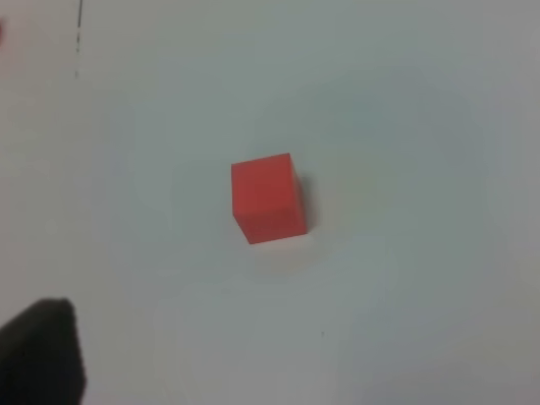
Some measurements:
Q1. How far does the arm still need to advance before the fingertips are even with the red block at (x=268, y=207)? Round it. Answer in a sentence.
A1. The remaining forward travel before the fingers are even with the red block at (x=268, y=207) is 25 cm.

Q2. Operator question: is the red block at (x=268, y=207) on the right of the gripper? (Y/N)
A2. N

